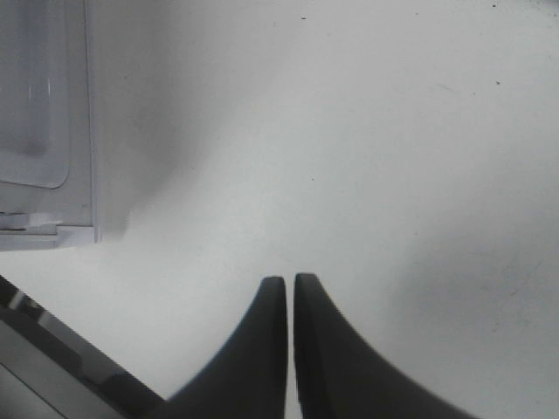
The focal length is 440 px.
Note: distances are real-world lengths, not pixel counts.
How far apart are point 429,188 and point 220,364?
0.649 ft

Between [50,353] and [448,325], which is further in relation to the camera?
[50,353]

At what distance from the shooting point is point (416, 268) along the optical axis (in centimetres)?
24.4

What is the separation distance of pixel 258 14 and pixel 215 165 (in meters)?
0.097

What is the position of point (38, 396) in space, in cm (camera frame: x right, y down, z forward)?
(-15.0, 12.7, 27.4)

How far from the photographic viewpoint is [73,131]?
0.928 ft

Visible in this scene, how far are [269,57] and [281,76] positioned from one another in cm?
1.4

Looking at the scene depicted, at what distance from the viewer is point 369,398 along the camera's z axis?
0.066m

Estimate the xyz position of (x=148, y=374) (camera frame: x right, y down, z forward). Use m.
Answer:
(-0.078, 0.108, 0.263)

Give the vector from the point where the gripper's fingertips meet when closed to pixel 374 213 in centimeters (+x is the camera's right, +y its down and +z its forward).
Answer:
(5.4, -2.0, 12.9)

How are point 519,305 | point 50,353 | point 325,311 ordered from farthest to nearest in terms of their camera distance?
point 50,353 > point 519,305 > point 325,311

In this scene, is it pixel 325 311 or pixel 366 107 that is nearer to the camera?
pixel 325 311

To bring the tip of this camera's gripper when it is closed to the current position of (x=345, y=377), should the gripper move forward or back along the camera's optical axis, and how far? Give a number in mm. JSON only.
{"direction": "back", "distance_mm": 48}

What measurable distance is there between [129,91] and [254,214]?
0.371 feet

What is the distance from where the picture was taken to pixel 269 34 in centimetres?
26.8

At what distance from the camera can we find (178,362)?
10.27 inches

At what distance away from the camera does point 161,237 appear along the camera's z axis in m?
0.268

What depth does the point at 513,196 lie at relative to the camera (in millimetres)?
240

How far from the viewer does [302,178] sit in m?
0.257

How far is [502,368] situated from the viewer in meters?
0.234

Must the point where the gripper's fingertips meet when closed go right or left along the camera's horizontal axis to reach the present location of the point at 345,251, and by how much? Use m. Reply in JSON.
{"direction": "right", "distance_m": 0.037}

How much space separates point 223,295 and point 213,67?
14.0 cm

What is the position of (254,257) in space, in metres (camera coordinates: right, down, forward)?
(-0.015, 0.038, 0.259)

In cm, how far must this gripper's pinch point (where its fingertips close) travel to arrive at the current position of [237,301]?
14.4

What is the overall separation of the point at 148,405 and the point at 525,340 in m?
0.219

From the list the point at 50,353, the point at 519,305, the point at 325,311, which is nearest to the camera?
the point at 325,311

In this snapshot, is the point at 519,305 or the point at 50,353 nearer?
the point at 519,305
